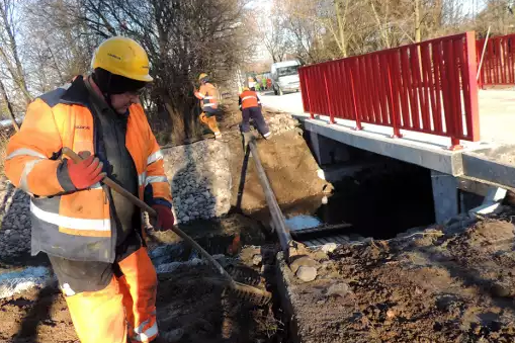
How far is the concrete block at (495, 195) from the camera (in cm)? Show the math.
Endpoints: (485, 195), (506, 195)
Real size ≈ 21.4 cm
Size in the image = 506 - 485 = 21 px
Focal length ≈ 410 px
Depth = focal length × real size / size in the image = 410 × 21.4 / 21 = 417.8 cm
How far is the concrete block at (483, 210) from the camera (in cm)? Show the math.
Endpoints: (468, 212), (502, 208)
Real size ≈ 33.9 cm
Size in the image = √((502 - 468)² + (212 - 208)²) = 34 px
Depth = focal length × real size / size in the image = 410 × 33.9 / 34 = 408.8 cm
